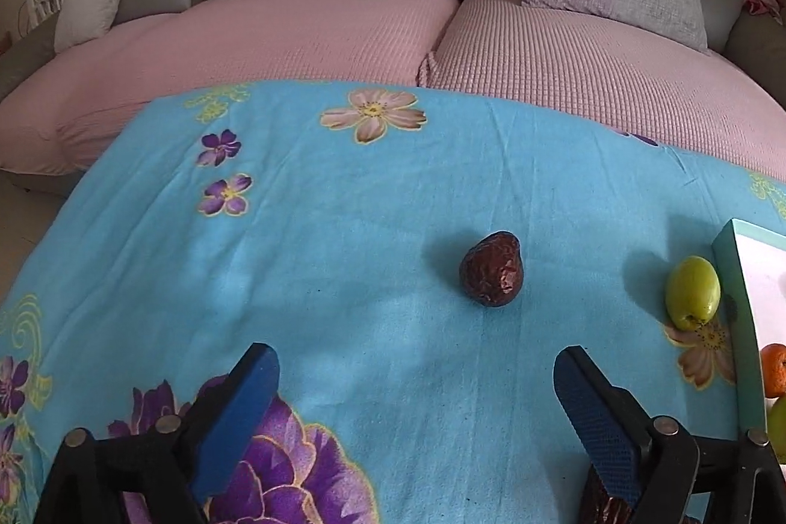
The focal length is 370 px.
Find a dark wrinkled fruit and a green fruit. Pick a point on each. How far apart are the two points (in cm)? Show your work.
Dark wrinkled fruit: at (492, 268), depth ≈ 18.4 cm
Green fruit: at (693, 292), depth ≈ 17.1 cm
Gap in the image plane ≈ 12.6 cm
Depth gap = 18.4 − 17.1 = 1.3 cm
Distance = √(gap in the image plane² + depth gap²) = √(12.6² + 1.3²) = 12.7 cm
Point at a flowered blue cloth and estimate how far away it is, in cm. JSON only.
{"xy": [311, 219], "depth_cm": 22.9}
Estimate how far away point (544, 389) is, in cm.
16.7
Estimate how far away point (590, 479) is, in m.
0.128
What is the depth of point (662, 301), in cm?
19.7
